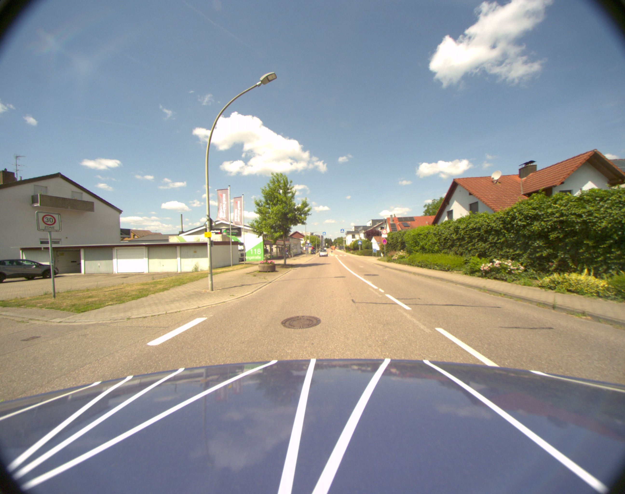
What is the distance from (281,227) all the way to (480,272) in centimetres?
1519

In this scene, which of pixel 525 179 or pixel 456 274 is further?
pixel 525 179

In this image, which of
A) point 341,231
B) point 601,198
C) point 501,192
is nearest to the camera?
point 601,198

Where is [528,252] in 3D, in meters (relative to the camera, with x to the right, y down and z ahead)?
(8.19, 0.12, 8.36)

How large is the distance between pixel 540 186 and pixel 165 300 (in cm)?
2430

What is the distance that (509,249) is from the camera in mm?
9273

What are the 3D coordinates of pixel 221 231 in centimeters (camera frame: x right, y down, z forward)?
(-1355, -265, 3229)

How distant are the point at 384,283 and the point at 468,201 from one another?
15877 millimetres

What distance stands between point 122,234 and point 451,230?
40046mm

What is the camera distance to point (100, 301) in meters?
7.67

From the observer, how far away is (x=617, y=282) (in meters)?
5.58

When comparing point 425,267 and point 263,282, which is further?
point 425,267

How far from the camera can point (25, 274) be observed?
15.3m

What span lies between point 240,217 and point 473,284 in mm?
19991

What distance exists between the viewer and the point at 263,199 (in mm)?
18374

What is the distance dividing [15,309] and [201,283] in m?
5.66

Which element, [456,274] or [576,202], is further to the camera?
[456,274]

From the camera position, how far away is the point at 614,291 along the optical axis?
5.45 metres

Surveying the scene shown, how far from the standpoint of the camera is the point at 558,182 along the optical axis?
14.6 m

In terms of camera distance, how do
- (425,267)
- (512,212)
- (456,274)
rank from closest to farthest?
(512,212), (456,274), (425,267)

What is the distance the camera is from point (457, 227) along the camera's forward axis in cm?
1278

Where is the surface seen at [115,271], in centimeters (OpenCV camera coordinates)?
(-1645, 181, 1824)

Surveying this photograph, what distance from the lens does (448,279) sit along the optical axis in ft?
34.9
